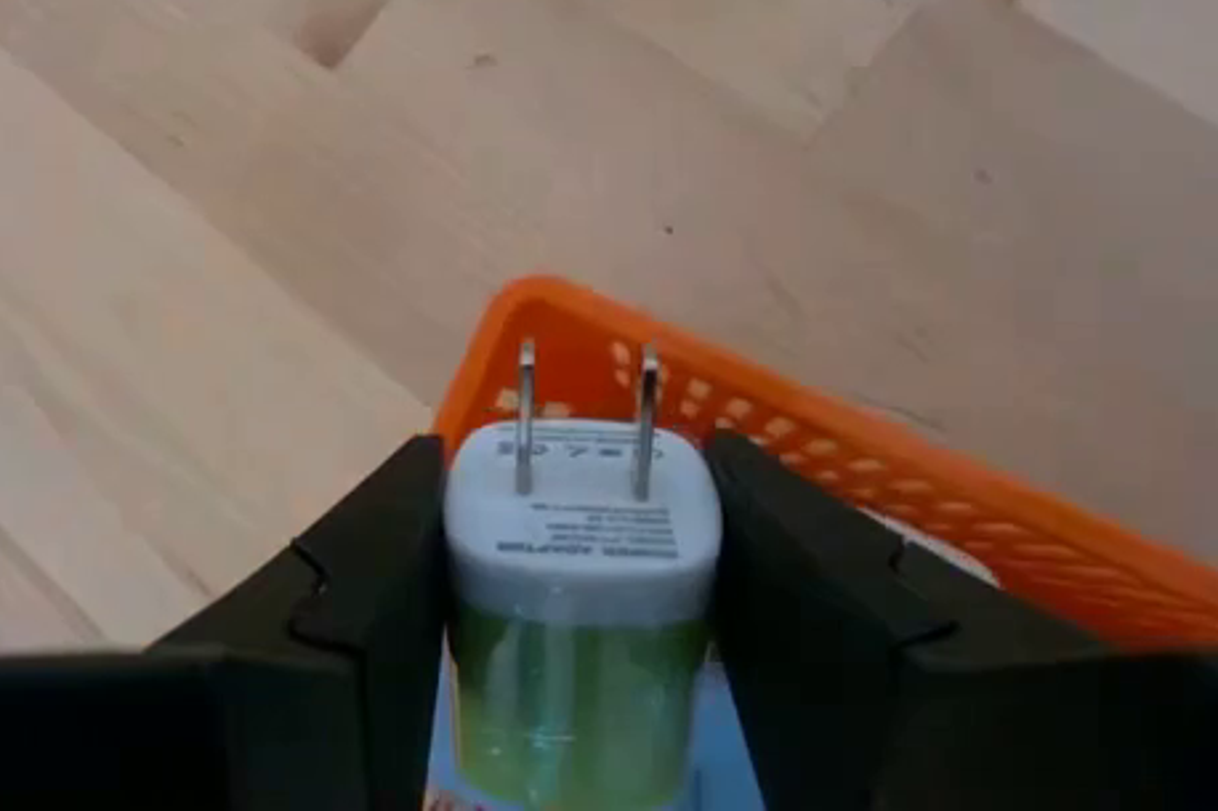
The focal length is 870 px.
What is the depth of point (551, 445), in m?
0.096
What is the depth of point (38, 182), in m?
0.222
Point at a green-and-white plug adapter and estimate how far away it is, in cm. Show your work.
Pixel: (583, 506)
Endpoints: (453, 575), (714, 575)
Size in the image = 714 - 453 = 261 px
Real size ~ 2.5 cm
Depth = focal length * real size / size in the image = 870 * 2.5 / 261 = 8.3 cm
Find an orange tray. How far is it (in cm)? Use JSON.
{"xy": [1126, 586], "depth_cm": 12.0}
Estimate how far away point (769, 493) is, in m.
0.086
